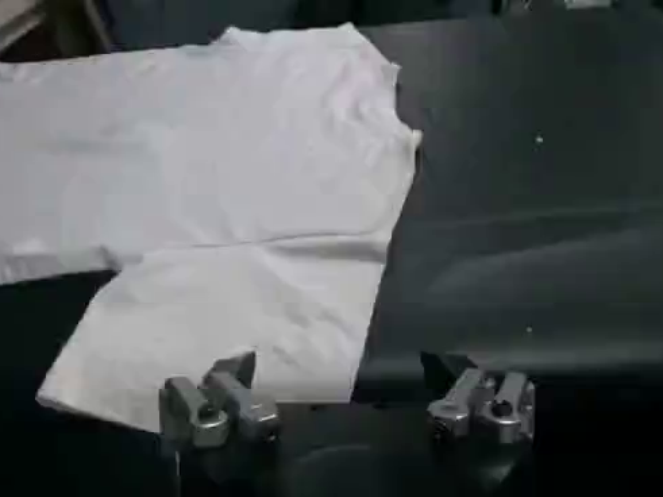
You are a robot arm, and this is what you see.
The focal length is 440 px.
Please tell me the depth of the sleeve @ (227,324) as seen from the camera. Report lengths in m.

It's 0.293 metres away.

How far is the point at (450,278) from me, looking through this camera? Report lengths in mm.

Maybe 321 millimetres.

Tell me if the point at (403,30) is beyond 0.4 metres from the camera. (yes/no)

Yes

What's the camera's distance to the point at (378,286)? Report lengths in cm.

Somewhere near 31.9 centimetres.

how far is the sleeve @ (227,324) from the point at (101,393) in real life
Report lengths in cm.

roughly 8.5 centimetres

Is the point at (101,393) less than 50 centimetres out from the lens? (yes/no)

Yes

